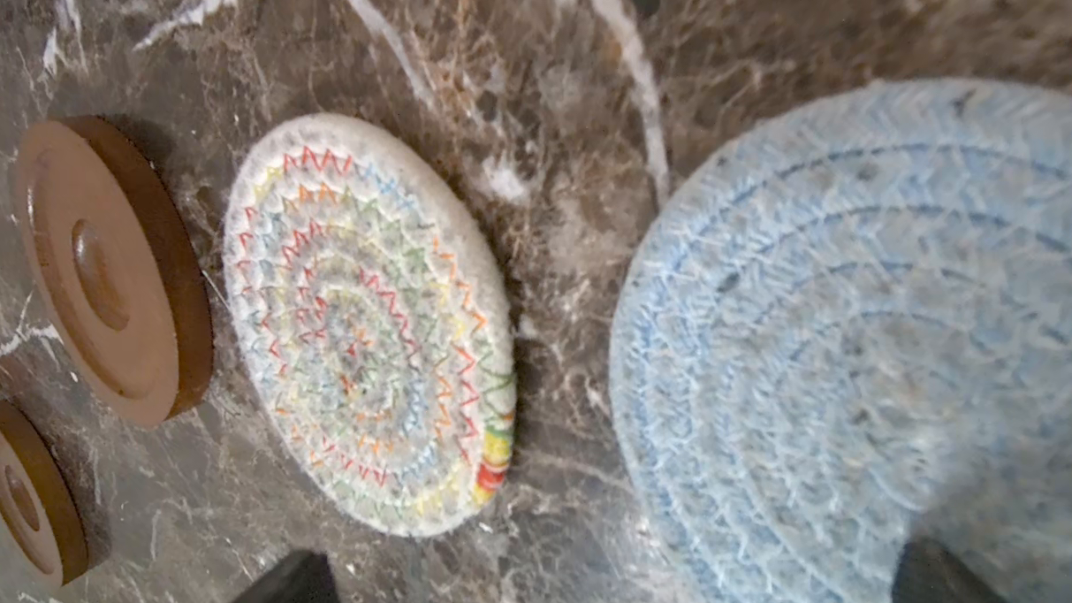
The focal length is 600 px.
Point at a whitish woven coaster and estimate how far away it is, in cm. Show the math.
Position in the image: (368, 325)
Edges: (290, 121), (457, 526)
Apparent size = √((457 - 290)² + (526 - 121)²) = 438 px
Real size ≈ 10.1 cm
Depth = focal length · real size / apparent size = 600 · 10.1 / 438 = 13.8 cm
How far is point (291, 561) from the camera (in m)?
0.09
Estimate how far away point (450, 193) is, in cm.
12.8
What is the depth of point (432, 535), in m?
0.15
